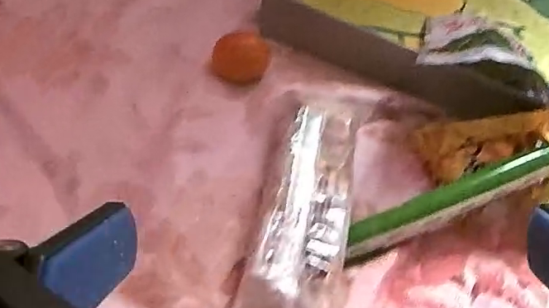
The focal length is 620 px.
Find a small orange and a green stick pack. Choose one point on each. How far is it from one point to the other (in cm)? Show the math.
Small orange: at (240, 58), depth ≈ 35.9 cm
Green stick pack: at (453, 206), depth ≈ 30.4 cm
Difference in the image plane ≈ 13.9 cm
Depth difference = 35.9 - 30.4 = 5.5 cm
Distance = sqrt(difference in the image plane^2 + depth difference^2) = sqrt(13.9^2 + 5.5^2) = 14.9 cm
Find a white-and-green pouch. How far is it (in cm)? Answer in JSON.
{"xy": [474, 41], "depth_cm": 35.8}
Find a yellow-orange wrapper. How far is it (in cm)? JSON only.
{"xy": [503, 149], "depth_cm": 34.3}
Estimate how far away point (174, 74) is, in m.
0.35
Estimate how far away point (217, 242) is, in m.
0.28
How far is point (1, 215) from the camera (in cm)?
24.6
